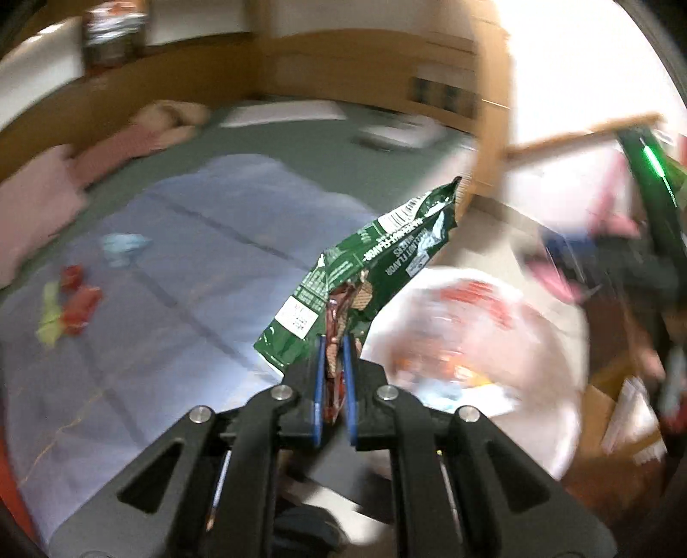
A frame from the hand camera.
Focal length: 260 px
[request] The wafer packet at pixel [365, 266] and the blanket at pixel [172, 258]: which is further from the camera?
[reply] That's the blanket.
[request] Range to the point at [305, 178]?
[reply] About 578 mm from the camera.
[request] At what distance from the camera does the bed at pixel [301, 142] appear?
[reply] About 764 mm from the camera.
[request] Tell me the distance from the viewpoint to the point at [329, 274].
[reply] I'd say 134 mm.
[request] I'd like the distance from the camera to the point at [450, 326].
[reply] 339 mm from the camera.
[request] How long would a straight line from the wafer packet at pixel [365, 266] to the point at [305, 178] be?
[reply] Around 505 mm, point to point.
[request] How far does the camera sit from the point at [441, 278]?
[reply] Roughly 303 mm.
